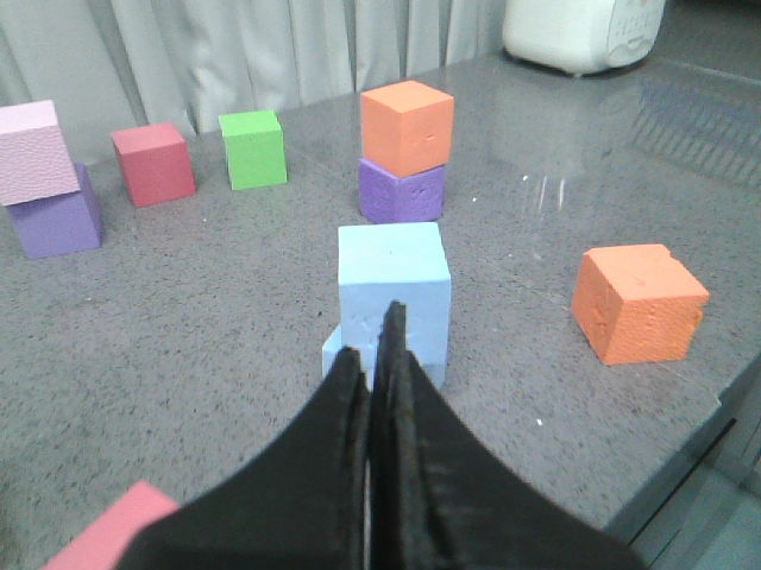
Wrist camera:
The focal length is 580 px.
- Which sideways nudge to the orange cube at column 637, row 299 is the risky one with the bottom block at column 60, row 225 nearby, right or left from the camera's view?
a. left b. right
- a
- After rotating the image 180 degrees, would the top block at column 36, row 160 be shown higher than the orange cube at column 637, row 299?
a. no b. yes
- a
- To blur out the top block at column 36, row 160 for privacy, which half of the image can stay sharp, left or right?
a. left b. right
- b
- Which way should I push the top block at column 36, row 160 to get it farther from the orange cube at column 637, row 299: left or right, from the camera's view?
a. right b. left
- b
